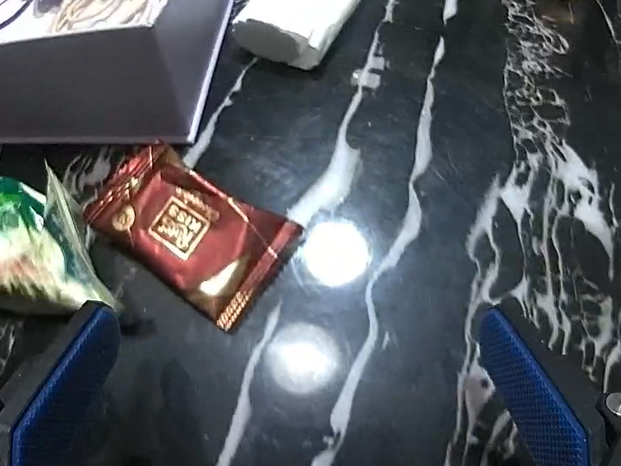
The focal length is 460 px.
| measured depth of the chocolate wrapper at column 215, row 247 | 14.4 cm. |
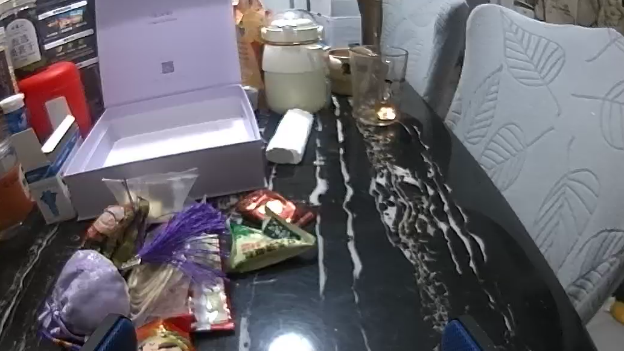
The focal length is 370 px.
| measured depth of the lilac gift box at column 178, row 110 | 54.7 cm. |
